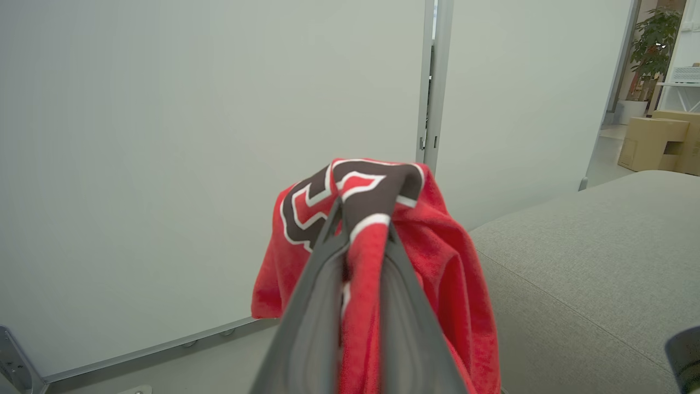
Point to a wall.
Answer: 163,136
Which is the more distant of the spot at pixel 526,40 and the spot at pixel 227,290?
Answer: spot at pixel 526,40
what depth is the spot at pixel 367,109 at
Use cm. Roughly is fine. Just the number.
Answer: 65
